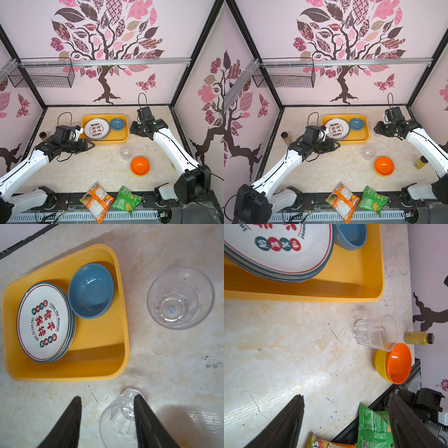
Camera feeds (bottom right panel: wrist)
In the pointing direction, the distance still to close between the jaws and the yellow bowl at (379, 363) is 225 mm.
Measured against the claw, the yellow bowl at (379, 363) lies right.
